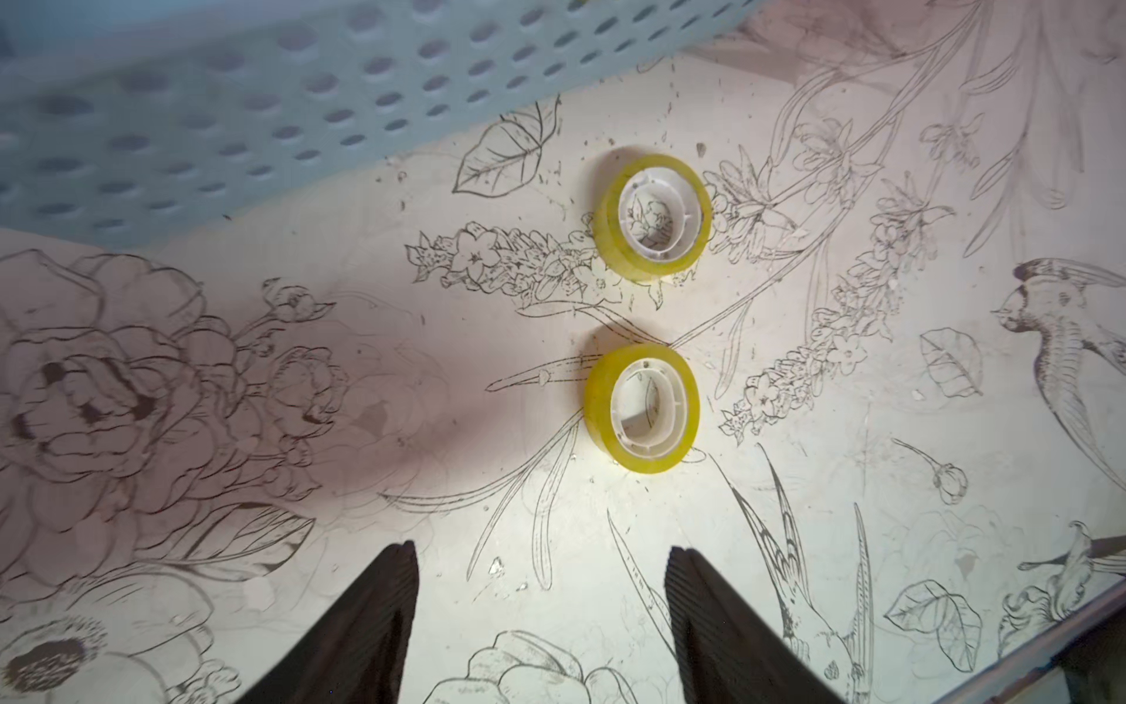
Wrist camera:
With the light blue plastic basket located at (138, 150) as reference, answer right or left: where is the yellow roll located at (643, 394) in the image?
Right
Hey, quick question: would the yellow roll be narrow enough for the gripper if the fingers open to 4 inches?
Yes
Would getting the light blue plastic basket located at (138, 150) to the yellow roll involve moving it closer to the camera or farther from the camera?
Farther
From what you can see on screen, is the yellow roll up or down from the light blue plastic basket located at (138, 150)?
Down
